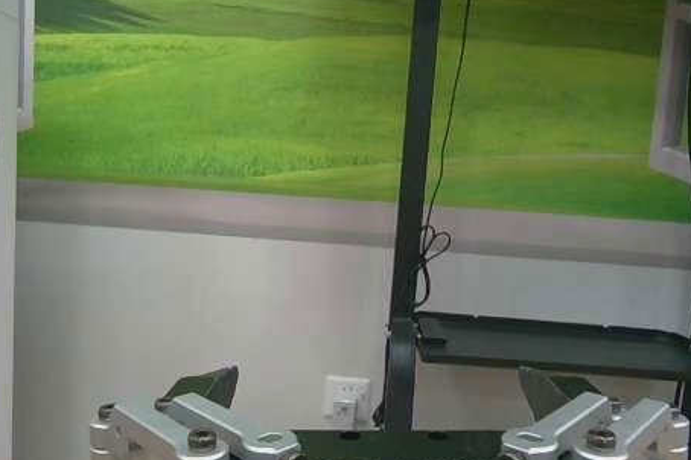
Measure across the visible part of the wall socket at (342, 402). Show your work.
Actual size ≈ 8.9 cm
Edge pixels: (323, 402), (369, 402)
Size in the image = 369 - 323 = 46 px
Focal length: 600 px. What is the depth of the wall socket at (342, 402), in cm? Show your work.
Depth = focal length * actual size / size in the image = 600 * 8.9 / 46 = 116.1 cm
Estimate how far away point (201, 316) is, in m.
1.177
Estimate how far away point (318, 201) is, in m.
1.136
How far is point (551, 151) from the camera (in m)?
1.094
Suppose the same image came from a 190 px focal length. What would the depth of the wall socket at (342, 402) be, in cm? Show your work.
Depth = focal length * actual size / size in the image = 190 * 8.9 / 46 = 36.8 cm
